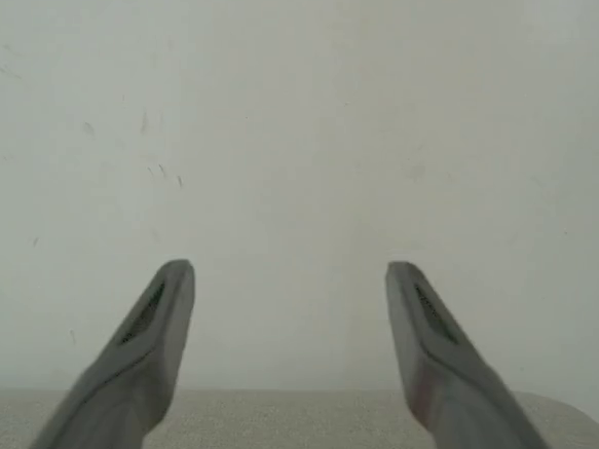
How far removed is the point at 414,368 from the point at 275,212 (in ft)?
1.643

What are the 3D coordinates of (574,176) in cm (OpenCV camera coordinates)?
(30.5, -5.4, 56.4)

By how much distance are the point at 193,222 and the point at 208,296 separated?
0.092 m

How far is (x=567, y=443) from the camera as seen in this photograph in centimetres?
42.9

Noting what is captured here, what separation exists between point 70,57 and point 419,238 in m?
0.438

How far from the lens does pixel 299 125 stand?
55.5 centimetres

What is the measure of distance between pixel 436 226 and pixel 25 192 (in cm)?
47.8

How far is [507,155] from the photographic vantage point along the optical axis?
0.559 meters

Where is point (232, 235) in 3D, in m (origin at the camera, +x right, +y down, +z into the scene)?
(-0.079, 0.013, 0.594)

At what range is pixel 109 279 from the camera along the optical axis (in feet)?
2.016

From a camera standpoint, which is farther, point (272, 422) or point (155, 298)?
point (272, 422)

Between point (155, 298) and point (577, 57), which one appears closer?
point (155, 298)

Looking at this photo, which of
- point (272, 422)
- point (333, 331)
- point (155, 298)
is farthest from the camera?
point (333, 331)

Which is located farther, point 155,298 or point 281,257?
point 281,257

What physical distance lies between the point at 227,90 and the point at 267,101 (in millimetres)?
45

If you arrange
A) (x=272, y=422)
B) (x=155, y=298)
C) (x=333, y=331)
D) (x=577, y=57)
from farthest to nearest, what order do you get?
1. (x=333, y=331)
2. (x=577, y=57)
3. (x=272, y=422)
4. (x=155, y=298)

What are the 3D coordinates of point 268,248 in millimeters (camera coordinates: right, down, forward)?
(-37, 28, 598)

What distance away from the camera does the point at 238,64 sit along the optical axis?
0.538 meters

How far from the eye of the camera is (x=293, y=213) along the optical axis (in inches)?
23.03

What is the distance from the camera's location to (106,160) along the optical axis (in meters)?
0.572

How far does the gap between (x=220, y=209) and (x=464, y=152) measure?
28.2 cm

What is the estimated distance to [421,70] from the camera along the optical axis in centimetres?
53.6

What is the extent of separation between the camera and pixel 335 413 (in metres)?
0.453
